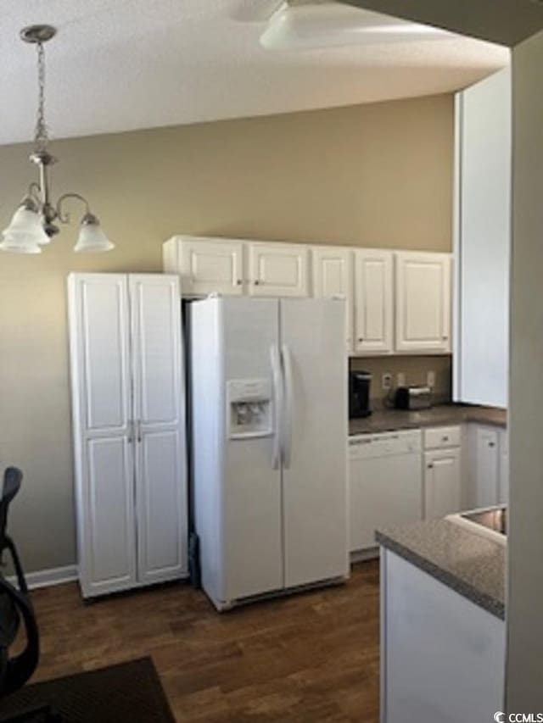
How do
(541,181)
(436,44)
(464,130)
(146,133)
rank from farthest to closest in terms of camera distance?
(146,133) > (436,44) > (464,130) > (541,181)

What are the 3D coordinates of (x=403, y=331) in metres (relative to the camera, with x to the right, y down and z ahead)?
(1.01, -0.23, 4.13)

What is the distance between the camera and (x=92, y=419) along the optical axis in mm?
3057

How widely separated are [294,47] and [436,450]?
2.68 m

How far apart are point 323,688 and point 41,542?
1.94 meters

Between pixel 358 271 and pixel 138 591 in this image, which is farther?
pixel 358 271

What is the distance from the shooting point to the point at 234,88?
2.95 m

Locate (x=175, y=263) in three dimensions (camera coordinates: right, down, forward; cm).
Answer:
(-60, -61, 332)

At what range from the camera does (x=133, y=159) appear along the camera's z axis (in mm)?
3449

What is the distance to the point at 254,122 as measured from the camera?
3.79 m

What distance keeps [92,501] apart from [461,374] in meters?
2.40

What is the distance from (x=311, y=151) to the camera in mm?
4023

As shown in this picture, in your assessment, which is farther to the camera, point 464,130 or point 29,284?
point 29,284

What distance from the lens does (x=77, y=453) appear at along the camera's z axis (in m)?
3.11

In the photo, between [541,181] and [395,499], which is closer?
[541,181]

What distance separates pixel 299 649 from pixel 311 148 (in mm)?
3320

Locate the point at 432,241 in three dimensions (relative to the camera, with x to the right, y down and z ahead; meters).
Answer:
(1.37, -1.02, 4.59)

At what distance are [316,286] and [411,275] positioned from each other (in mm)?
849

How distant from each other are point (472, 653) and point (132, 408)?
2.27 metres

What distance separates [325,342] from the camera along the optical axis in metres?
3.16

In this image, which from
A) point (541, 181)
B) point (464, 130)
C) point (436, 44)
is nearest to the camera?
point (541, 181)

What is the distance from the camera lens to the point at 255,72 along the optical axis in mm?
2738

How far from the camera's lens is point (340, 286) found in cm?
385
